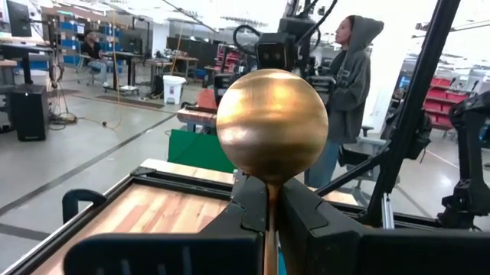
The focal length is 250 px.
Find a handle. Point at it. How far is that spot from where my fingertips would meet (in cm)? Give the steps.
Where the fingertips would meet: pixel (269, 182), depth ≈ 11.0 cm
Handle: pixel (75, 195), depth ≈ 59.9 cm
Forward = object depth − fingertip depth = 59.9 − 11.0 = 48.9 cm
Right of the fingertips ≈ -42.8 cm
Down from the fingertips ≈ 11.9 cm
Straight-line distance = √(forward² + right² + down²) = √(48.9² + (-42.8)² + 11.9²) = 66.1 cm
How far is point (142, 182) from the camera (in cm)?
76.0
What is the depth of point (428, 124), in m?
2.084
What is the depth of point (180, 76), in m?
5.474
